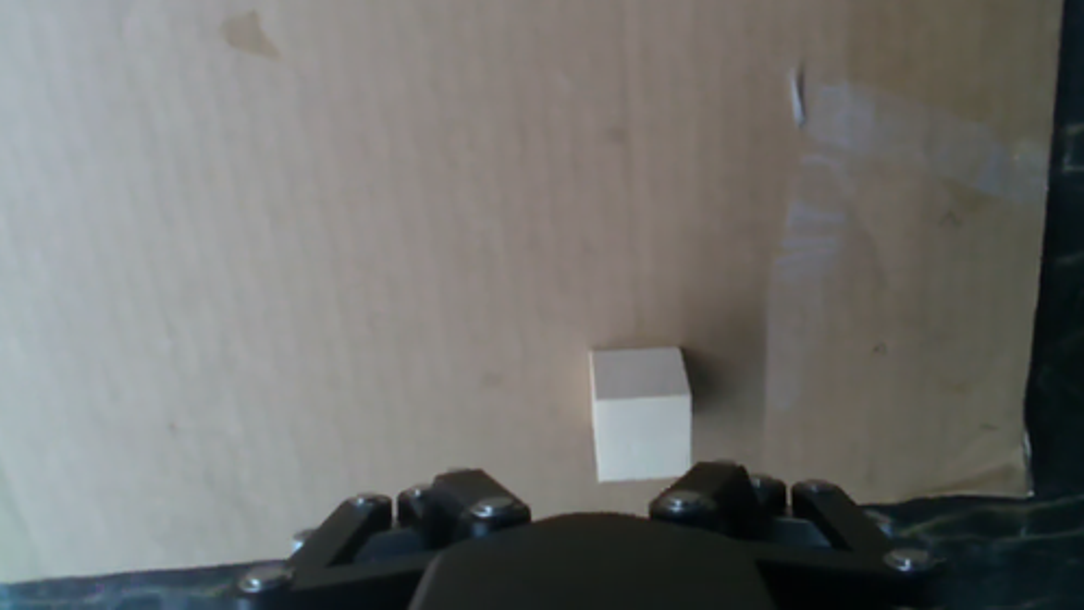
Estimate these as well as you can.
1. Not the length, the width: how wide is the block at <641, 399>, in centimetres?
3.0 centimetres
